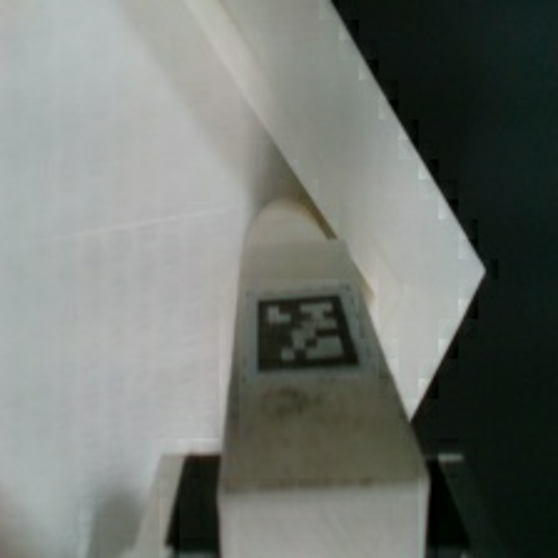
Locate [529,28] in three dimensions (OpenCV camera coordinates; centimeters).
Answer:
(9.2, -5.2, 14.7)

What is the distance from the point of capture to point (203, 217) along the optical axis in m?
0.14

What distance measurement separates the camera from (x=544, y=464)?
17.8 centimetres

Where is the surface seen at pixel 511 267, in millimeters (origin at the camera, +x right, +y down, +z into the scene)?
(93, -2, 161)

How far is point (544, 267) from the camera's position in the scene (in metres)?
0.16

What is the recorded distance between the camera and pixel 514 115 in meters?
0.15

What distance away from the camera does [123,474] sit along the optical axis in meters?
0.15

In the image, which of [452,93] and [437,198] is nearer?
[437,198]

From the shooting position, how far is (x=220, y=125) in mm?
139

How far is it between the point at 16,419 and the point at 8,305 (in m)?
0.03

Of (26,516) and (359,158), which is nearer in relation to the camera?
(359,158)

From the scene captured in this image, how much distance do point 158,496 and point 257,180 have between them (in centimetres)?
8.2

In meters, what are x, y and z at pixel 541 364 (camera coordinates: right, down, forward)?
(0.111, 0.022, 0.169)

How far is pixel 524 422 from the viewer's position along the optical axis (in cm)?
17.3

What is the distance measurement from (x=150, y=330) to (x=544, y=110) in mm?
158

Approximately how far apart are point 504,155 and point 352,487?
0.425ft

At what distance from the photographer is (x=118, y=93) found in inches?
5.26

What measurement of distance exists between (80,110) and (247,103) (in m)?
0.06

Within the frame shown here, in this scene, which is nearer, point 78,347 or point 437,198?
point 437,198

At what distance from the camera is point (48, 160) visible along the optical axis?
0.14 meters

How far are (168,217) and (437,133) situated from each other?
0.334 ft
